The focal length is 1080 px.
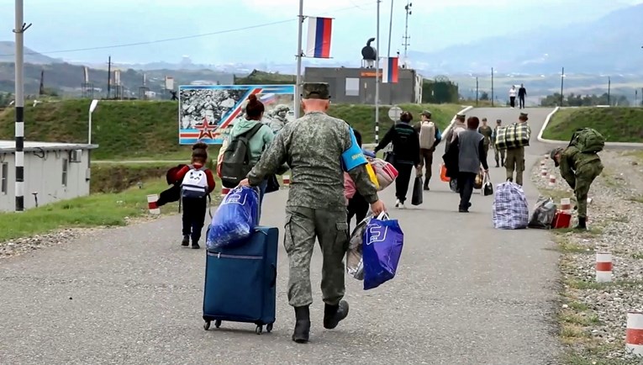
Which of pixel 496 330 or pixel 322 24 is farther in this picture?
pixel 322 24

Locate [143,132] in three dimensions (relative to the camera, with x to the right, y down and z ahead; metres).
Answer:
(-10.88, -3.05, 65.88)

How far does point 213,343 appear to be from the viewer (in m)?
7.91

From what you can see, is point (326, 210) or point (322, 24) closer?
point (326, 210)

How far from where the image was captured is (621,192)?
31.8 m

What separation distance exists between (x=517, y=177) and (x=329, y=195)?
1559 cm

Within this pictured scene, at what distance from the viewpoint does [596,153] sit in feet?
56.6

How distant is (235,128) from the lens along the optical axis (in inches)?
446

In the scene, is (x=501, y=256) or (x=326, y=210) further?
(x=501, y=256)

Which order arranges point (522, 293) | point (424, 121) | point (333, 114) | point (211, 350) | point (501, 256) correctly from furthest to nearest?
1. point (333, 114)
2. point (424, 121)
3. point (501, 256)
4. point (522, 293)
5. point (211, 350)

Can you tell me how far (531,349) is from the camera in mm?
8180

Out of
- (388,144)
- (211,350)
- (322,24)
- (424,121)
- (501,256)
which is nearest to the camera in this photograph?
(211,350)

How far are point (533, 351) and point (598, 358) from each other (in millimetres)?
479

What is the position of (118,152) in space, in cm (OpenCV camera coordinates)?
(-1190, -175, 6334)

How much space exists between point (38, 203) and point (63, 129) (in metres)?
30.5

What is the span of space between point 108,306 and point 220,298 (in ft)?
5.33

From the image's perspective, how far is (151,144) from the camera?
64.3 meters

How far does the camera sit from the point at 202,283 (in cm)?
1101

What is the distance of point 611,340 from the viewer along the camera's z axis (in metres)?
8.87

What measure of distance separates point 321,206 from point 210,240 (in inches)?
36.2

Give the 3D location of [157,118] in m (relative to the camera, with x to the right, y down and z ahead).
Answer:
(-10.31, -4.04, 67.81)

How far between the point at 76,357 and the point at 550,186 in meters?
24.4

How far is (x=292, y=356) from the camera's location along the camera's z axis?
7.56m
